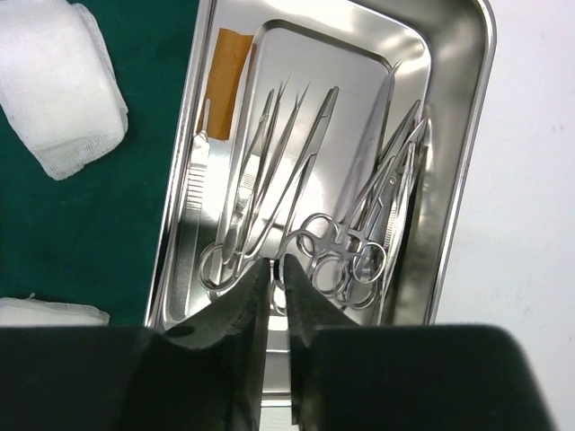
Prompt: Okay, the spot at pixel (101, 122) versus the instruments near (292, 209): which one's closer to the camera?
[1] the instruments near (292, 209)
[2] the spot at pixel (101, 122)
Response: 2

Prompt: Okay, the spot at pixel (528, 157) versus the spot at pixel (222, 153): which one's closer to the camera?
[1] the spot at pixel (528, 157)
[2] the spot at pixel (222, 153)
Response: 2

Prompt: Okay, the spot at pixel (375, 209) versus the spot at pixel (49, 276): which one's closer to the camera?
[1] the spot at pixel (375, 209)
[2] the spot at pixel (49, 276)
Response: 2

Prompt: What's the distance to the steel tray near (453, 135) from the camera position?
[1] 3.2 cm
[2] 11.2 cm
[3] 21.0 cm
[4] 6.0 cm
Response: 3

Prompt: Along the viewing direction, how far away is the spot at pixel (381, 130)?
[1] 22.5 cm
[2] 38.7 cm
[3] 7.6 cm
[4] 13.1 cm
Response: 1

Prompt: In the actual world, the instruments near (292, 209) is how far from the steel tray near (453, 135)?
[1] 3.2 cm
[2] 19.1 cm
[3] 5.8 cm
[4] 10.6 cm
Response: 4

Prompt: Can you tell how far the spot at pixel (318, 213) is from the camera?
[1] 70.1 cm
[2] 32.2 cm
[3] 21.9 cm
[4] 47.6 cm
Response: 3

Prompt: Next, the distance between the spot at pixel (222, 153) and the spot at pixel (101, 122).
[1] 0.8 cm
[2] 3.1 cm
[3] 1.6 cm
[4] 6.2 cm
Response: 4

